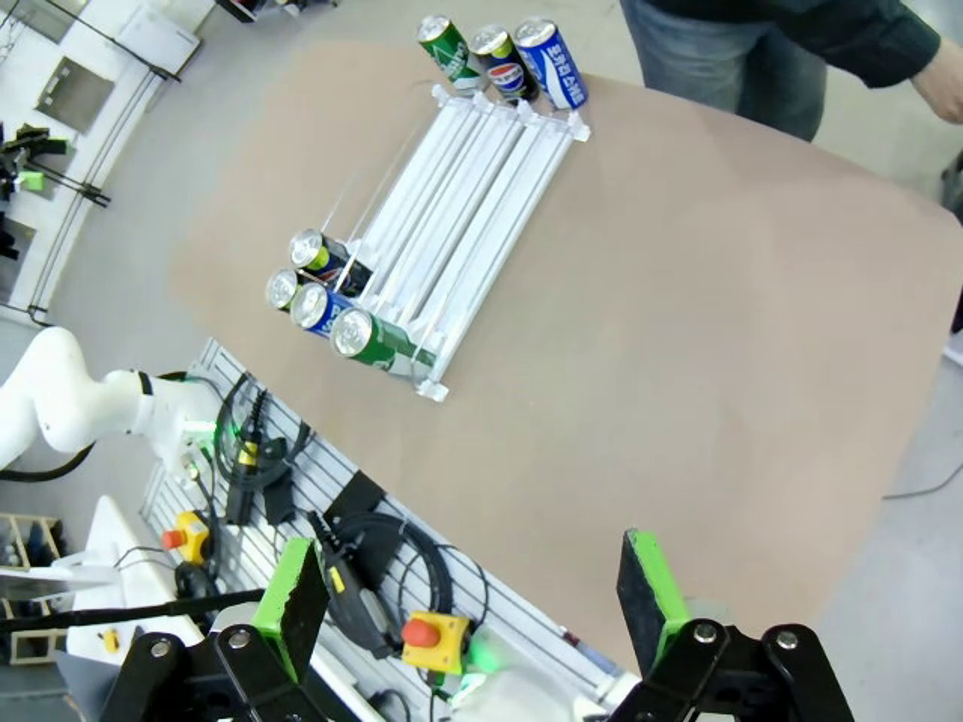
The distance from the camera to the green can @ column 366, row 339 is 52.2 centimeters.
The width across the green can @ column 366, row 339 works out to 4.6 centimeters.
